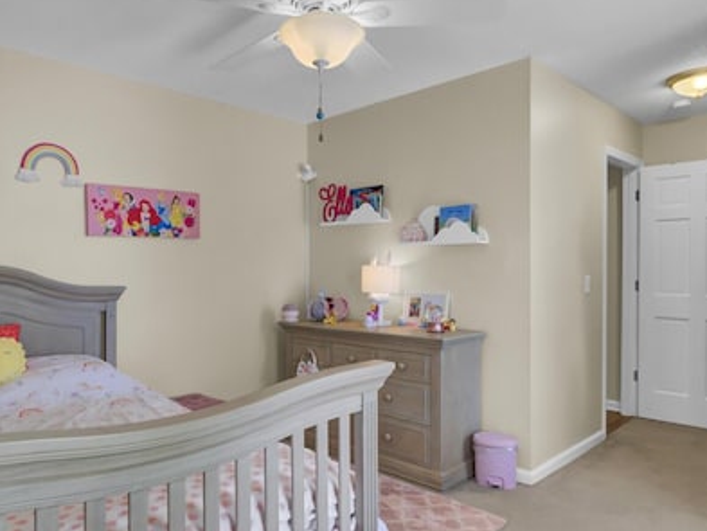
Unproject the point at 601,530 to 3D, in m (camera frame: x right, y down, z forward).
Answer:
(1.16, 1.26, 2.59)

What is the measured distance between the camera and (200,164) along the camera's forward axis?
359 cm

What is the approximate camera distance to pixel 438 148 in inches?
139

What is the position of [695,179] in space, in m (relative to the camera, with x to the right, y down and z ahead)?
(2.55, -0.64, 4.27)

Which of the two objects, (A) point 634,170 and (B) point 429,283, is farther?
(A) point 634,170

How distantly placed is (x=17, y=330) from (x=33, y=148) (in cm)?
102

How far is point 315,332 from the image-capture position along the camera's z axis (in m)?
3.62

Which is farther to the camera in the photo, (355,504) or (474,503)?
(474,503)

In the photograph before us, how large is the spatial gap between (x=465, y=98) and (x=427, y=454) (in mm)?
2157

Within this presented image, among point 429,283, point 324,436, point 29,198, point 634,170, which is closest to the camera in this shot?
point 324,436

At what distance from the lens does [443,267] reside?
3485mm

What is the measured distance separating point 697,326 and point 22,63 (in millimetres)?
4900

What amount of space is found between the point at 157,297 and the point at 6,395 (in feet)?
4.26

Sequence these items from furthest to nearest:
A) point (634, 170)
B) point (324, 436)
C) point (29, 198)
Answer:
point (634, 170)
point (29, 198)
point (324, 436)

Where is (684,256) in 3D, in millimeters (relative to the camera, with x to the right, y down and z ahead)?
(2505, -61, 4308)

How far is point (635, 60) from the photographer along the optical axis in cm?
319

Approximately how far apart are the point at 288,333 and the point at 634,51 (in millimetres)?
2705

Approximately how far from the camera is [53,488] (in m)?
0.90

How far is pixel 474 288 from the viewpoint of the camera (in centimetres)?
334

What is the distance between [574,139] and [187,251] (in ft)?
8.68

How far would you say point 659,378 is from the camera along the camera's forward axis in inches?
174

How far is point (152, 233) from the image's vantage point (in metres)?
3.31

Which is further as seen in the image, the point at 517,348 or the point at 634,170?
the point at 634,170
